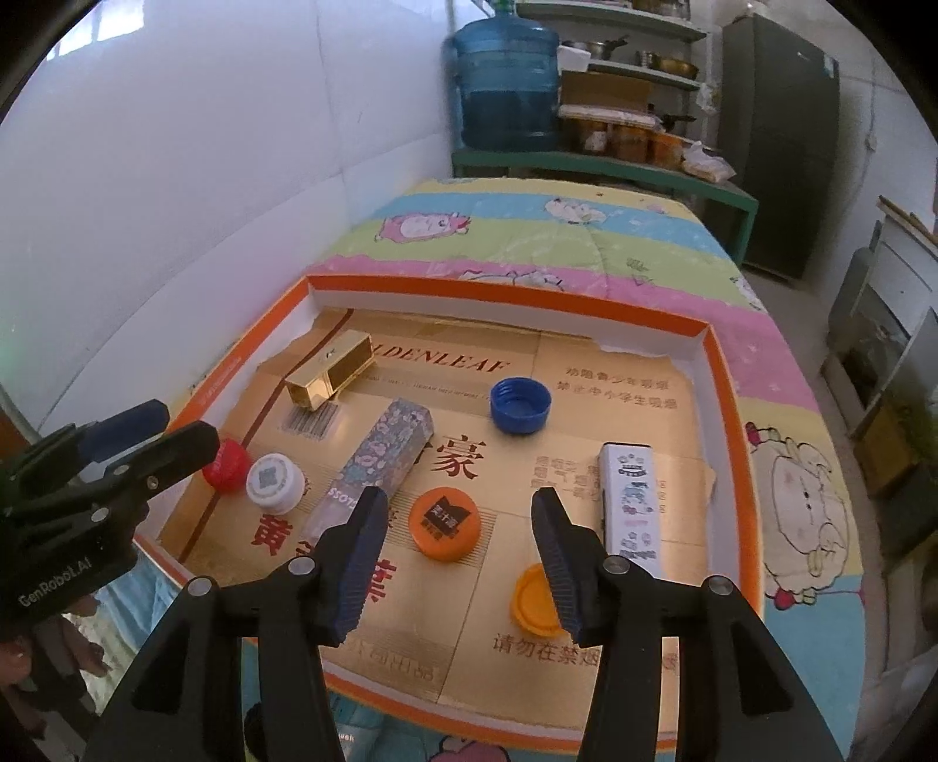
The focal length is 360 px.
Is the width of the orange cap at 444,522 shorter than 7 cm?
Yep.
in the photo, does the orange cap at 444,522 have to go down or up to get to the orange-rimmed tray at 724,376?
up
I need the orange-rimmed tray at 724,376 at the orange cap at 444,522. Do I move it left or right in the picture?
left
